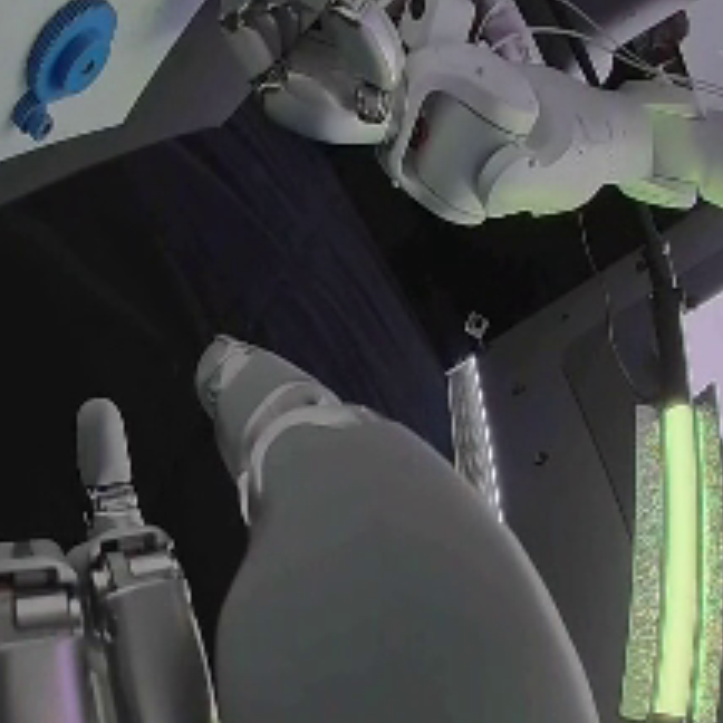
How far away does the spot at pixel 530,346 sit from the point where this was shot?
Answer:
2.57m.
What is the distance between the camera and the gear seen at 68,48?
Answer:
0.21m.
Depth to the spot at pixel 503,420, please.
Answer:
2.36m.
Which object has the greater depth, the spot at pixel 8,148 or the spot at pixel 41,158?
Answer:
The spot at pixel 41,158.
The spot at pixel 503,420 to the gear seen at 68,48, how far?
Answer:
2.36m.
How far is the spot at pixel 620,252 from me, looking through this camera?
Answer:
2.50m.
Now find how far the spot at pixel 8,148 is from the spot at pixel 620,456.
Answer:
2.13m.
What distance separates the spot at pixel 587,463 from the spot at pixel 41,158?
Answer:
2.09m.
